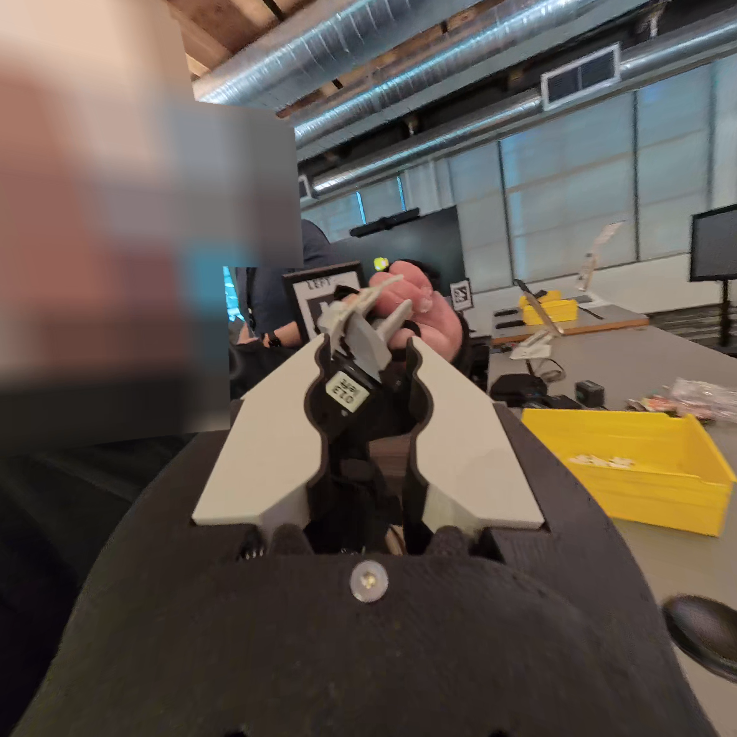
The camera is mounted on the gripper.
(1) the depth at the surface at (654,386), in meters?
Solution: approximately 0.93 m
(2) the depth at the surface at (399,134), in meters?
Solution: approximately 4.34 m
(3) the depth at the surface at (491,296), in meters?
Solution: approximately 4.90 m
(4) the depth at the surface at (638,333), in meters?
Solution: approximately 1.48 m
